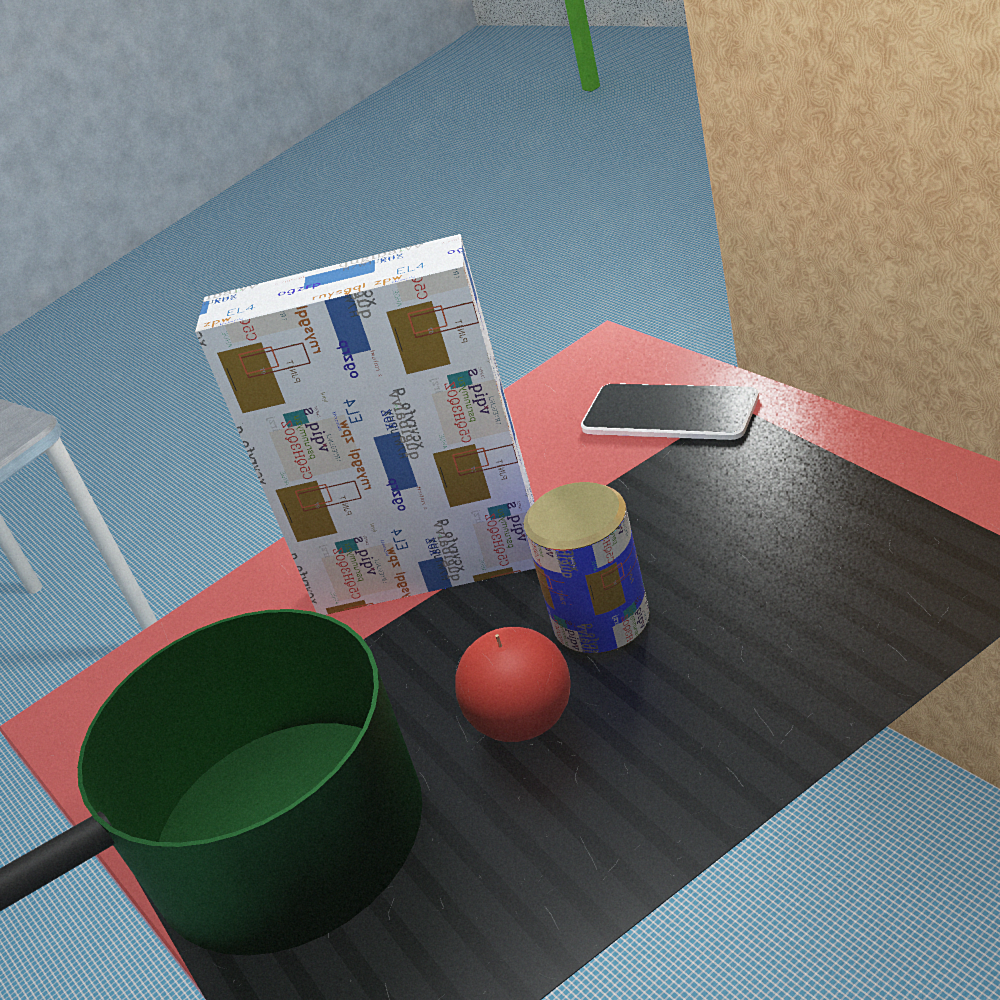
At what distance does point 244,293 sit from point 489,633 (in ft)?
0.990

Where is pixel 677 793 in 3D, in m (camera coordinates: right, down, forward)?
(0.115, 0.191, 0.846)

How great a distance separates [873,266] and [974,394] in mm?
158

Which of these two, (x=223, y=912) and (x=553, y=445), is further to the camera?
(x=553, y=445)

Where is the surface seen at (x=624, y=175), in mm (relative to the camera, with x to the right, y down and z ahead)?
(309, -805, 3234)

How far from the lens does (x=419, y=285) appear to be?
90.1cm

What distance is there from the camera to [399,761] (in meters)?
0.846

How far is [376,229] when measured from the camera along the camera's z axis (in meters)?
3.328

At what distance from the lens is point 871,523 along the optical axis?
100.6 centimetres

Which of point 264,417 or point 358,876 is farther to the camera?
point 264,417

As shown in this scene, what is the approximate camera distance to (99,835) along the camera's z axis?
2.569ft

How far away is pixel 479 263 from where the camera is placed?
9.969 ft

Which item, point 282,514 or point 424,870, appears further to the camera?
point 282,514

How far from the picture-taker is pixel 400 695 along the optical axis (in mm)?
978

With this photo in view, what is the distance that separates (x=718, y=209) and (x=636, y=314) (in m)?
1.284

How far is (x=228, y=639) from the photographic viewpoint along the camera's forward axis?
91.9cm

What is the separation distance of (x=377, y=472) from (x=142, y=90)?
2882 millimetres
